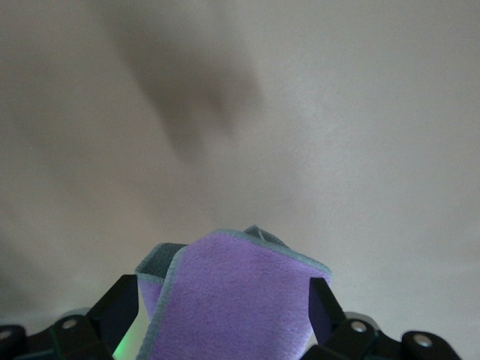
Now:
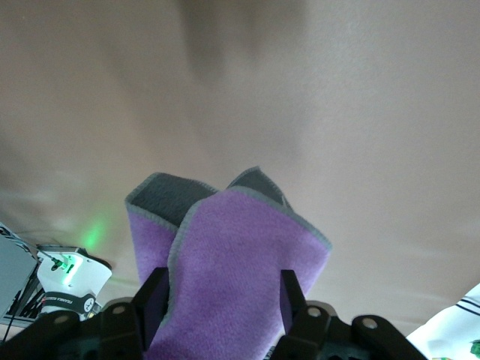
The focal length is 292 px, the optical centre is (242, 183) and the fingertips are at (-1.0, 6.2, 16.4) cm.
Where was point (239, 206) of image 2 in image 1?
[224, 247]
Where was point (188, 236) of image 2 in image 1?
[177, 281]
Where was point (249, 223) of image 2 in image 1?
[236, 261]
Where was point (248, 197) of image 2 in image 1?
[231, 237]
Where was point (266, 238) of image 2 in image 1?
[253, 272]
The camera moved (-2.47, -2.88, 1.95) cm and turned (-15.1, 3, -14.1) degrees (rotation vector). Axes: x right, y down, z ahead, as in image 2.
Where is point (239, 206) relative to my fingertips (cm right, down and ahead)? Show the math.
In image 1: (224, 247)
Lens distortion: small
Without the rotation = (224, 247) rotated by (15.1, -3, 14.1) degrees = (204, 162)
Parallax in y = 162 − 206 = -44 px
Pixels from centre = 162 − 183 = -21 px
Depth = (focal length × move down − pixels from centre × move ahead) / parallax = (292 × (-2.88) − (-21) × 1.95) / (-44) = (-840.96 − (-40.95)) / (-44) = -800.01 / (-44) = 18.2 cm
Right of the camera = (x − centre x) × depth / focal length = (239 − 242) × 18.2 / 292 = -0.2 cm
Down from the camera = (y − centre y) × depth / focal length = (206 − 183) × 18.2 / 292 = 1.4 cm
Offset = (right, down, depth) − fingertips = (-0.2, 1.4, 18.2) − (-1.0, 6.2, 16.4) = (0.8, -4.8, 1.8) cm
Is that point where the fingertips would close? no
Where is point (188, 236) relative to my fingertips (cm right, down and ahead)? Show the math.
In image 1: (177, 281)
Lens distortion: small
Without the rotation = (177, 281) rotated by (15.1, -3, 14.1) degrees = (152, 182)
Parallax in y = 182 − 236 = -54 px
Pixels from centre = 182 − 183 = -1 px
Depth = (focal length × move down − pixels from centre × move ahead) / parallax = (292 × (-2.88) − (-1) × 1.95) / (-54) = (-840.96 − (-1.95)) / (-54) = -839.01 / (-54) = 15.5 cm
Right of the camera = (x − centre x) × depth / focal length = (188 − 242) × 15.5 / 292 = -2.9 cm
Down from the camera = (y − centre y) × depth / focal length = (236 − 183) × 15.5 / 292 = 2.8 cm
Offset = (right, down, depth) − fingertips = (-2.9, 2.8, 15.5) − (-1.0, 6.2, 16.4) = (-1.9, -3.4, -0.9) cm
Is that point where the fingertips would close? no
